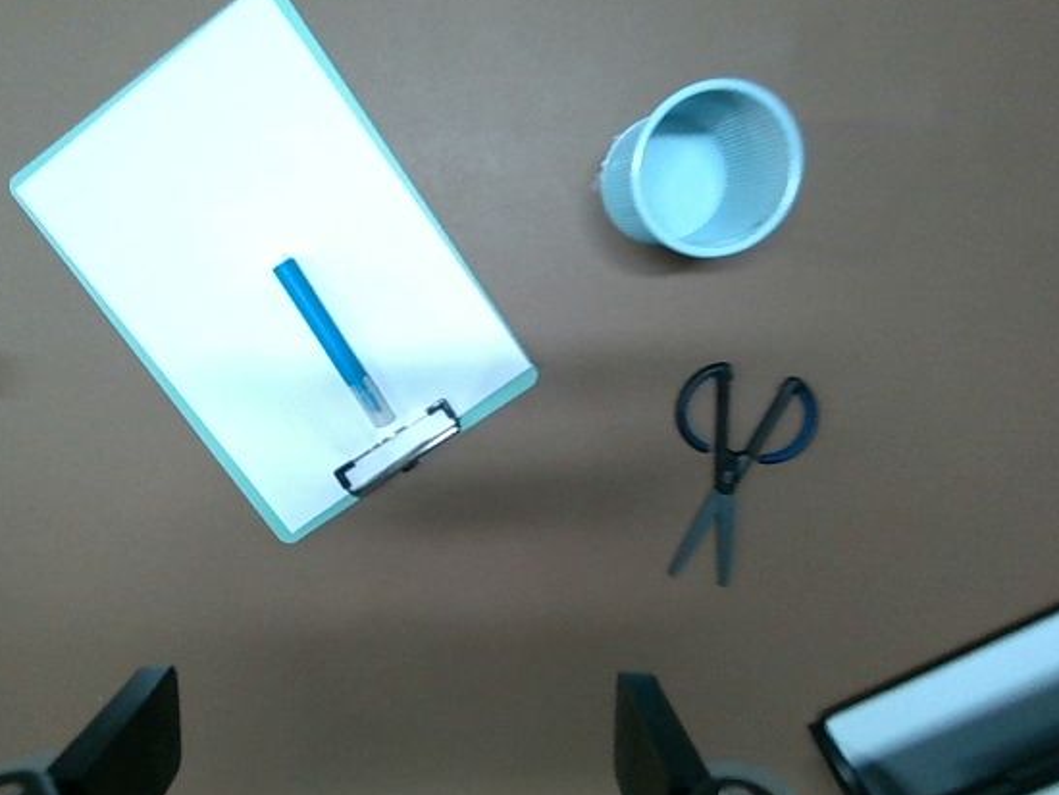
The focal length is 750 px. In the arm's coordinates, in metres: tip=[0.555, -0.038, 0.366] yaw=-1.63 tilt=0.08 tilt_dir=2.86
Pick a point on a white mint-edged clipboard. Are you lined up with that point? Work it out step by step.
White mint-edged clipboard: pixel (237, 158)
Spot straight below the gripper: (441, 408)
Error right in the picture ≈ -0.130 m
Error up in the picture ≈ 0.168 m
Picture right, in the arm's axes = (cos(yaw), sin(yaw)) = (cos(-1.63), sin(-1.63)) = (-0.059, -0.998)
Picture up, in the arm's axes = (-sin(yaw), cos(yaw)) = (0.998, -0.059)
Move = error right × picture right + error up × picture up = -0.130 × (-0.059, -0.998) + 0.168 × (0.998, -0.059) = (0.175, 0.120) m
Target = tip + move = (0.555, -0.038) + (0.175, 0.120) = (0.730, 0.082) m
Distance to move = √(0.175² + 0.120²) = 0.212 m
Lined up (within 0.02 m)? 0.212 ≥ 0.02, so no
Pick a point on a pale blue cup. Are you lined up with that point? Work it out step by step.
Pale blue cup: pixel (699, 178)
Spot straight below the gripper: (441, 408)
Error right in the picture ≈ 0.169 m
Error up in the picture ≈ 0.150 m
Picture right, in the arm's axes = (cos(yaw), sin(yaw)) = (cos(-1.63), sin(-1.63)) = (-0.059, -0.998)
Picture up, in the arm's axes = (-sin(yaw), cos(yaw)) = (0.998, -0.059)
Move = error right × picture right + error up × picture up = 0.169 × (-0.059, -0.998) + 0.150 × (0.998, -0.059) = (0.140, -0.178) m
Target = tip + move = (0.555, -0.038) + (0.140, -0.178) = (0.695, -0.216) m
Distance to move = √(0.140² + (-0.178)²) = 0.226 m
Lined up (within 0.02 m)? 0.226 ≥ 0.02, so no
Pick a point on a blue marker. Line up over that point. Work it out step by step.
Blue marker: pixel (287, 272)
Spot straight below the gripper: (441, 408)
Error right in the picture ≈ -0.098 m
Error up in the picture ≈ 0.093 m
Picture right, in the arm's axes = (cos(yaw), sin(yaw)) = (cos(-1.63), sin(-1.63)) = (-0.059, -0.998)
Picture up, in the arm's axes = (-sin(yaw), cos(yaw)) = (0.998, -0.059)
Move = error right × picture right + error up × picture up = -0.098 × (-0.059, -0.998) + 0.093 × (0.998, -0.059) = (0.099, 0.092) m
Target = tip + move = (0.555, -0.038) + (0.099, 0.092) = (0.654, 0.054) m
Distance to move = √(0.099² + 0.092²) = 0.135 m
Lined up before the move (within 0.02 m)? 0.135 ≥ 0.02, so no
